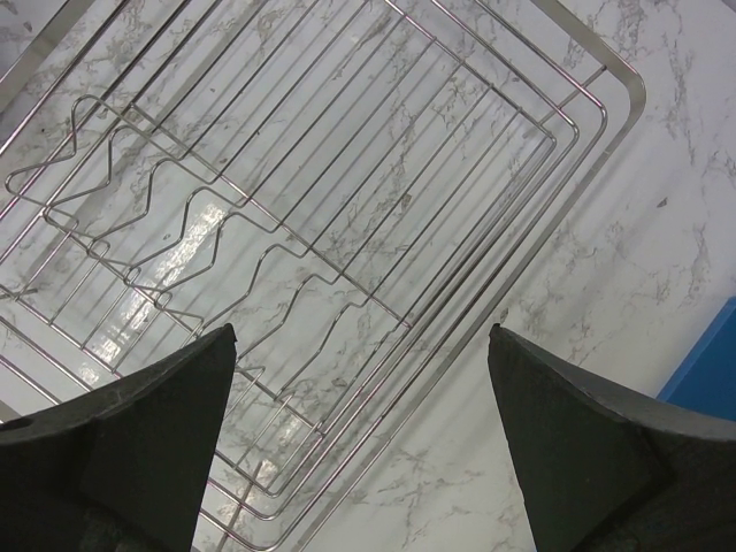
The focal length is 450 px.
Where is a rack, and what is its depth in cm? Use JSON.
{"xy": [334, 178], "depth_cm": 37.7}
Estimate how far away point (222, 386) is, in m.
0.138
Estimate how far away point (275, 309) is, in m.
0.374
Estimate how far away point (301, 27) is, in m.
0.376
